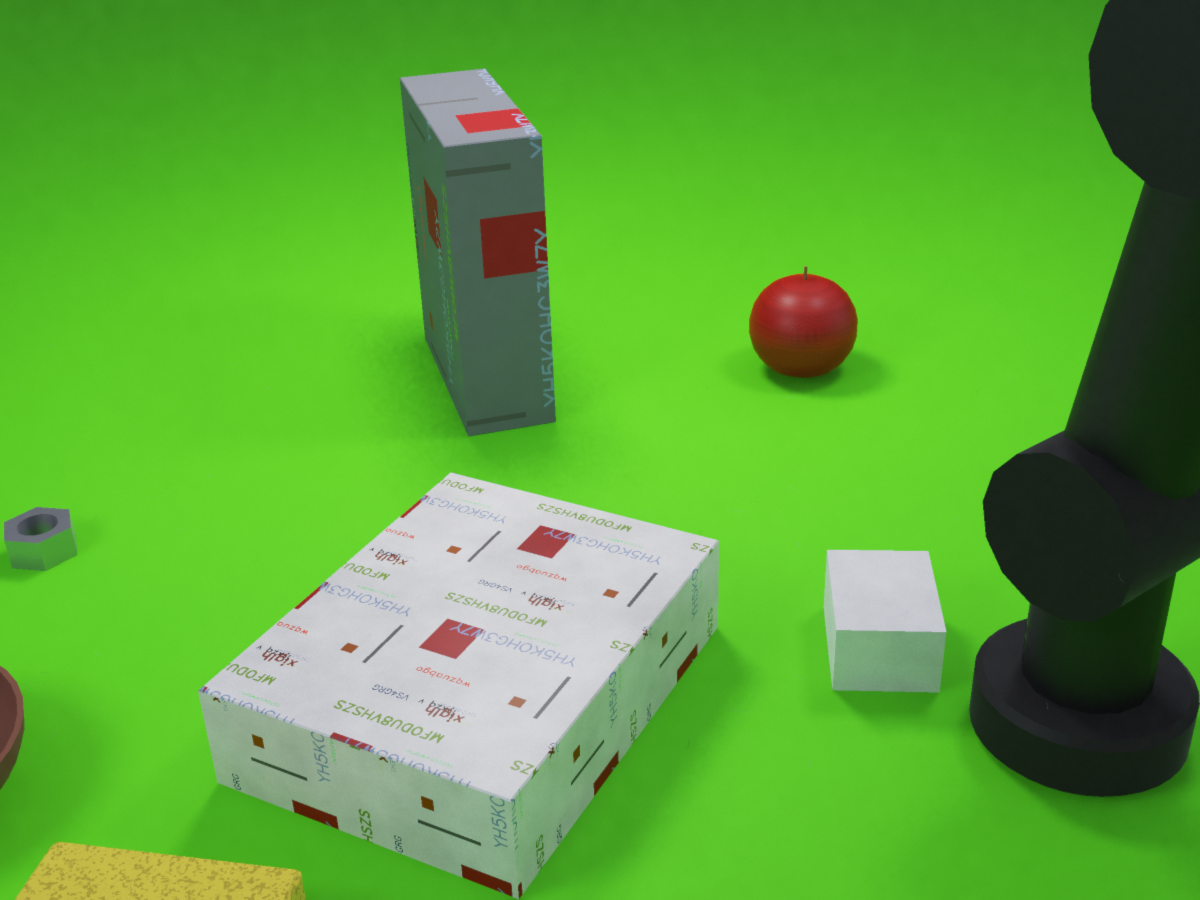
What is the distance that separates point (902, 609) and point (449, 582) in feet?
0.774

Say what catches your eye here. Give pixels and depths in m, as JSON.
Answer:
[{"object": "box", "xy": [467, 677], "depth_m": 0.689}, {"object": "block", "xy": [883, 621], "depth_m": 0.751}]

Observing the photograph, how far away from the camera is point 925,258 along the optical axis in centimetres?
126.4

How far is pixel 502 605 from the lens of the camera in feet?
2.423

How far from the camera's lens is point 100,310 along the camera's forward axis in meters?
1.219

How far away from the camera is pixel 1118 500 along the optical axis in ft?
2.011

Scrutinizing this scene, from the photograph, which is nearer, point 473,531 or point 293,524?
point 473,531

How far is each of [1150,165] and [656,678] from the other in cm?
36.2

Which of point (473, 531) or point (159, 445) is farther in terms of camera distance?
point (159, 445)

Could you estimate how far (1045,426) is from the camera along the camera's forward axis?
100.2 cm

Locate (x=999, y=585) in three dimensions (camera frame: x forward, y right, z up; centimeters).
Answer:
(84.2, 23.1, -7.8)

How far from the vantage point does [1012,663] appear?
0.725m

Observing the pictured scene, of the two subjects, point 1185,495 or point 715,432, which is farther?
point 715,432

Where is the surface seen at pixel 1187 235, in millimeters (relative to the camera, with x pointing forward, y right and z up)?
(559, 225, 82)

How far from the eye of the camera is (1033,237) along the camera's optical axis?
1.299 metres

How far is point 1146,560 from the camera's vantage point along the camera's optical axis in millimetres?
620

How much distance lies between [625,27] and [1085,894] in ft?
5.158

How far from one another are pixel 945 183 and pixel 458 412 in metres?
0.630
